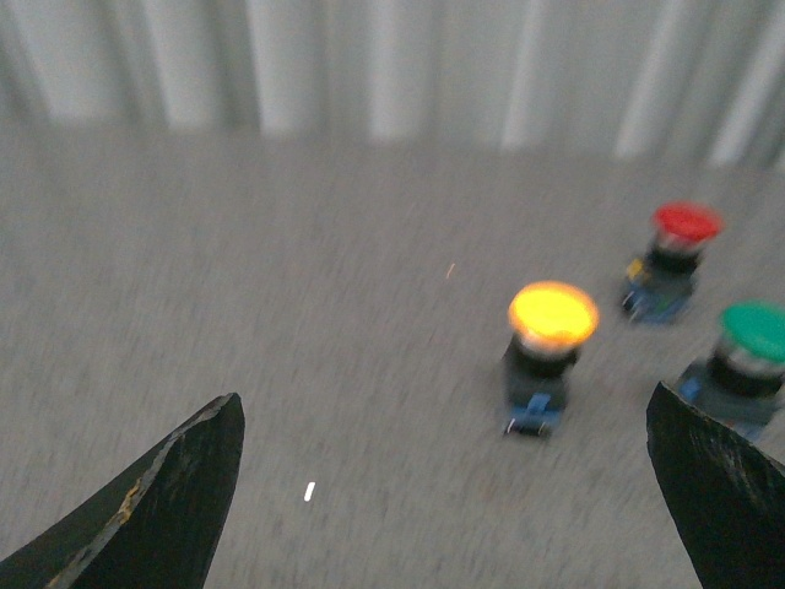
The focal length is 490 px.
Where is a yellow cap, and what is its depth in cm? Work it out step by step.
Pixel: (552, 312)
Edges: (510, 306), (597, 320)
Size in pixels = √((597 − 510)² + (320 − 306)²) = 88 px
True size ≈ 3.9 cm
Depth = focal length × true size ÷ size in pixels = 490 × 3.9 ÷ 88 = 21.7 cm
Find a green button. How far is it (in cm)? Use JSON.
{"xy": [753, 324], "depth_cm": 21.5}
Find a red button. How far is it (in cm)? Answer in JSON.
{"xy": [691, 221], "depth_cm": 29.1}
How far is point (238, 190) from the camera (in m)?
0.500
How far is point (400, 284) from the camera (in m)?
0.368
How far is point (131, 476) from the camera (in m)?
0.073
